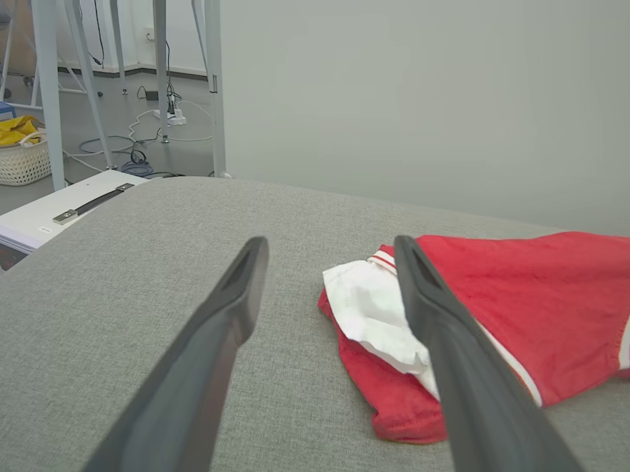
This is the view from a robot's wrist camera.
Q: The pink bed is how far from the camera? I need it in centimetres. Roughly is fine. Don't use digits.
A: Not in frame
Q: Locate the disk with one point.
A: Not found
Q: Let me know the depth of the wicker basket. I need it in centimetres. Roughly is fine. Don't use digits.
A: Ninety-nine centimetres
